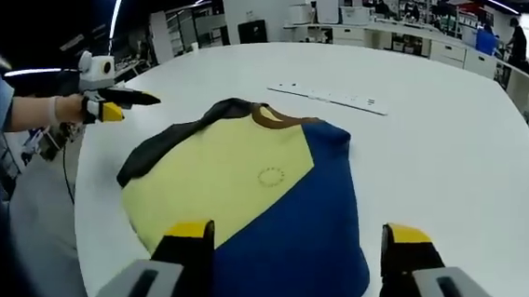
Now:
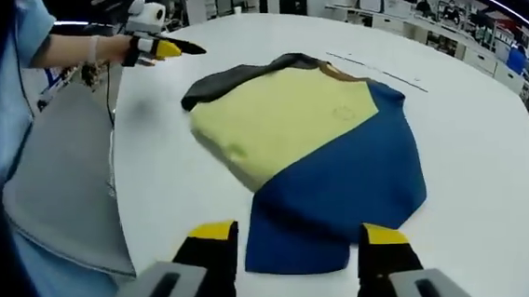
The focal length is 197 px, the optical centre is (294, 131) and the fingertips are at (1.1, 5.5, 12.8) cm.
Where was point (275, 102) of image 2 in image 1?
[197, 173]
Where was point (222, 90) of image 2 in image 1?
[151, 162]
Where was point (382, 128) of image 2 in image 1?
[317, 189]
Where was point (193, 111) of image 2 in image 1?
[124, 190]
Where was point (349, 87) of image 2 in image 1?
[282, 136]
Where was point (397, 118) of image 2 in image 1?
[339, 170]
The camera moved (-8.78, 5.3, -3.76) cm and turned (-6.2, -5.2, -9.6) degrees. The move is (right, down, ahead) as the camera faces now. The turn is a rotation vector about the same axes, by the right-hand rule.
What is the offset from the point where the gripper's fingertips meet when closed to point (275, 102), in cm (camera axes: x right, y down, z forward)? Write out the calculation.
Match in image 1: (197, 173)
Lens distortion: too large to triangulate
Depth ≈ 29.7 cm
Right of the camera ≈ -3.0 cm
Down from the camera ≈ -4.3 cm
From the fingertips = (right, down, depth) - fingertips = (-3.0, -4.3, 29.7) - (1.1, 5.5, 12.8) = (-4.1, -9.8, 16.9) cm
If I closed now, would that point be between the fingertips? no
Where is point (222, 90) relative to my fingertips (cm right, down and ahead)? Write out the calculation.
Match in image 1: (151, 162)
Lens distortion: too large to triangulate
Depth ≈ 31.8 cm
Right of the camera ≈ -12.5 cm
Down from the camera ≈ -7.0 cm
From the fingertips = (right, down, depth) - fingertips = (-12.5, -7.0, 31.8) - (1.1, 5.5, 12.8) = (-13.6, -12.5, 19.0) cm
If I closed now, would that point be between the fingertips? no
